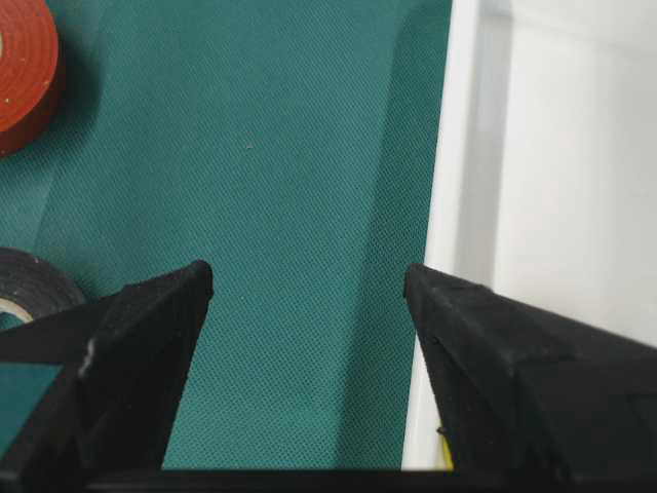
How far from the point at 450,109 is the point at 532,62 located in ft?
0.269

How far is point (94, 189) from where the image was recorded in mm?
246

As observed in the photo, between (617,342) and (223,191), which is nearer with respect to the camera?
(617,342)

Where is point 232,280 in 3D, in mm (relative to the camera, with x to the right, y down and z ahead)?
(-34, 9, 247)

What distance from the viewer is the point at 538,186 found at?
28.0cm

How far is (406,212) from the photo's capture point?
0.266m

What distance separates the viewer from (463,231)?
26.7 cm

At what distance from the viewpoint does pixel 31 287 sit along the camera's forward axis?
21.7 centimetres

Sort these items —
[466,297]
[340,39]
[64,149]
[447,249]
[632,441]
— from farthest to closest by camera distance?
1. [340,39]
2. [64,149]
3. [447,249]
4. [466,297]
5. [632,441]

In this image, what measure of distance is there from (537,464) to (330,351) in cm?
16.3

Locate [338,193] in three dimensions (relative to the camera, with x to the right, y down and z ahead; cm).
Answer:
(0.5, -2.5, 26.3)

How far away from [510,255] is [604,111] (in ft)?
0.274

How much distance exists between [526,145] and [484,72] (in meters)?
0.037

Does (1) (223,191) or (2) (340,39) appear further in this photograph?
(2) (340,39)

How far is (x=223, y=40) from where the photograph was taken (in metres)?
0.270

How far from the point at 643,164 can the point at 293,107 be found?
0.155 meters

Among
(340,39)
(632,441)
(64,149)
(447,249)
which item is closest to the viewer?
(632,441)

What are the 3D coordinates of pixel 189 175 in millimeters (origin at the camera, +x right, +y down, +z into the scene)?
(-51, -31, 254)

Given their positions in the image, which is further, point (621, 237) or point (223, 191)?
point (621, 237)

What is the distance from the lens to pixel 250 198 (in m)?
0.256

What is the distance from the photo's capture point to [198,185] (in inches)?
9.98

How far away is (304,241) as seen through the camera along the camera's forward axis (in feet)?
0.839

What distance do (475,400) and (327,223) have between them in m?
0.145
